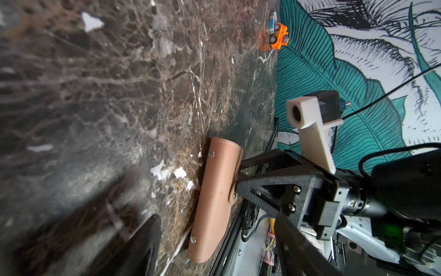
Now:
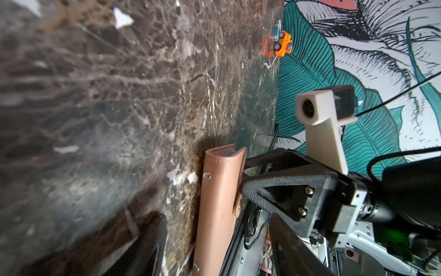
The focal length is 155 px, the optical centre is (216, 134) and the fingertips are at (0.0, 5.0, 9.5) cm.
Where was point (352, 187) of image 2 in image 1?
[335, 185]
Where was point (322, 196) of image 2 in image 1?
[308, 193]
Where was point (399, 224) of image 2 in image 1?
[394, 219]
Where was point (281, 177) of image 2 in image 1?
[271, 177]
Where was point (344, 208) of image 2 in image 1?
[327, 204]
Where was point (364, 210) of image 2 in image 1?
[355, 206]
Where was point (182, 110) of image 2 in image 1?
[163, 108]
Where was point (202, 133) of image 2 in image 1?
[188, 130]
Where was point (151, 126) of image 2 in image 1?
[130, 124]
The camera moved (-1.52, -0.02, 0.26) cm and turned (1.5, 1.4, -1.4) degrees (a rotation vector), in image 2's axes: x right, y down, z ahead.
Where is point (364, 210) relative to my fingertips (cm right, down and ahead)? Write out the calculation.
Same point in image 1: (355, 206)
Lens distortion: small
Without the rotation = (355, 206) rotated by (-1.5, -1.4, 1.4) degrees = (348, 213)
Parallax in x = 348 - 364 = -16 px
Pixels from centre = 348 - 216 = 132 px
Depth = (focal length × move right - pixels from centre × move ahead) / parallax = (155 × (-1.52) - 132 × 0.26) / (-16) = (-235.6 - 34.32) / (-16) = -269.92 / (-16) = 16.9 cm
Right of the camera ≈ 16.2 cm
Down from the camera ≈ 7.9 cm
From the fingertips = (right, down, depth) - fingertips = (16.2, 7.9, 16.9) - (0.0, 5.0, 9.5) = (16.2, 2.9, 7.4) cm
Between the fingers? no
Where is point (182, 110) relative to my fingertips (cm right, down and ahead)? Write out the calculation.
Same point in image 1: (163, 108)
Lens distortion: small
Without the rotation = (163, 108) rotated by (-1.5, -1.4, 1.4) degrees = (160, 111)
Parallax in x = 160 - 182 = -22 px
Pixels from centre = 160 - 216 = -56 px
Depth = (focal length × move right - pixels from centre × move ahead) / parallax = (155 × (-1.52) - (-56) × 0.26) / (-22) = (-235.6 - (-14.56)) / (-22) = -221.04 / (-22) = 10.0 cm
Right of the camera = (x - centre x) × depth / focal length = (182 - 216) × 10.0 / 155 = -2.2 cm
Down from the camera = (y - centre y) × depth / focal length = (110 - 134) × 10.0 / 155 = -1.5 cm
From the fingertips = (right, down, depth) - fingertips = (-2.2, -1.5, 10.0) - (0.0, 5.0, 9.5) = (-2.2, -6.5, 0.5) cm
Between the fingers? no
